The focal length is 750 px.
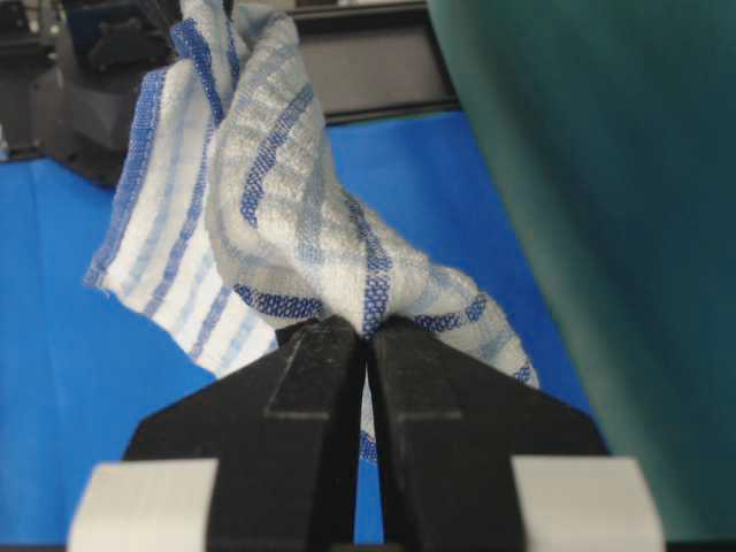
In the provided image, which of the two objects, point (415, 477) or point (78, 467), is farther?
point (78, 467)

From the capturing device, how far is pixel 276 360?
0.111 metres

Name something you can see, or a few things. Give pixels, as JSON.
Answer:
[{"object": "twisted towel", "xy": [276, 194]}]

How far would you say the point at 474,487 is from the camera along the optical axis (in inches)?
3.04

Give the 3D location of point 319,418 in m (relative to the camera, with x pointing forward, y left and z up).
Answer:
(0.089, 0.005, -0.016)

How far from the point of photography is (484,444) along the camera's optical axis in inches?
3.18

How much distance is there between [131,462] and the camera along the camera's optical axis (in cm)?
7.9

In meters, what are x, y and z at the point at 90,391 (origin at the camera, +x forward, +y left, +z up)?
(0.517, 0.189, -0.073)

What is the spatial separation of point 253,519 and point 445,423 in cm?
2.4

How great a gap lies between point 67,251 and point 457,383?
515 mm

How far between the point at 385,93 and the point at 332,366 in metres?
0.625

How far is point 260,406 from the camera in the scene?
0.091 metres

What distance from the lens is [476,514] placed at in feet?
0.252

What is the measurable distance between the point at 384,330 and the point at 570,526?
57mm

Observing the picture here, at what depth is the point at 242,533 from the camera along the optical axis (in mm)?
77

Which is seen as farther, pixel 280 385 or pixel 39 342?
pixel 39 342

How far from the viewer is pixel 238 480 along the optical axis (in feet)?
0.255
